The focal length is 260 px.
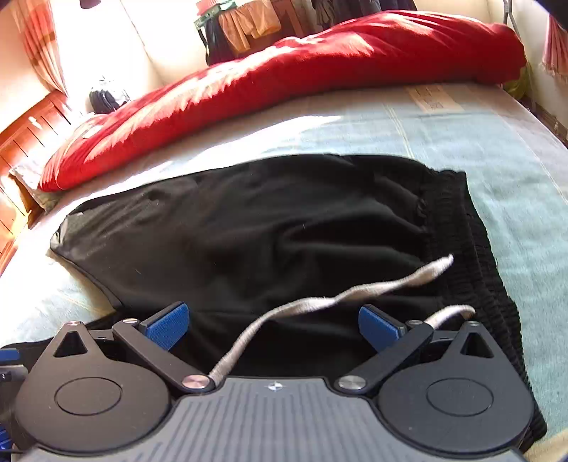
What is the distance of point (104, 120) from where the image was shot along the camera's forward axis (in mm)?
943

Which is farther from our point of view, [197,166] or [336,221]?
[197,166]

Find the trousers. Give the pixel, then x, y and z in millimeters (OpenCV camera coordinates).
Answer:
(249,231), at (-25, -13, 252)

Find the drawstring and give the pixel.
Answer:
(337, 298)

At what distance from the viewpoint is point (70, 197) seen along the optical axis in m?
0.80

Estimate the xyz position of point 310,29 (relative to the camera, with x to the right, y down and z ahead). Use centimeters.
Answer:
(22.4, -139.3, 128.4)

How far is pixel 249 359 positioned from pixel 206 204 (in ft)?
0.72

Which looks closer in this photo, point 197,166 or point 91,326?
point 91,326

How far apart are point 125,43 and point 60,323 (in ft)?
8.56

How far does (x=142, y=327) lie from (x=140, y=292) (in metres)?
0.20

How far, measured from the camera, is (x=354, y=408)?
0.154 feet

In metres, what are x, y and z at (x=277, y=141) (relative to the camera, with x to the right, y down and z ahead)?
(0.002, -0.163, 0.395)

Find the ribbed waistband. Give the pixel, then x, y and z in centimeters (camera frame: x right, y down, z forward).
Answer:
[468, 249], at (13.8, 0.4, 15.3)

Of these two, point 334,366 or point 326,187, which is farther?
point 326,187

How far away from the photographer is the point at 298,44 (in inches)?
19.94

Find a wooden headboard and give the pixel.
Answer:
(21, 143)

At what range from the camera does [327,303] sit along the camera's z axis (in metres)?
0.17

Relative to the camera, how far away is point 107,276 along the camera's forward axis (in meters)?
0.31

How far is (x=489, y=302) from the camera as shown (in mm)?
126

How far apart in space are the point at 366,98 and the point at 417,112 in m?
0.11

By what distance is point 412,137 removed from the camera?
30.1 cm
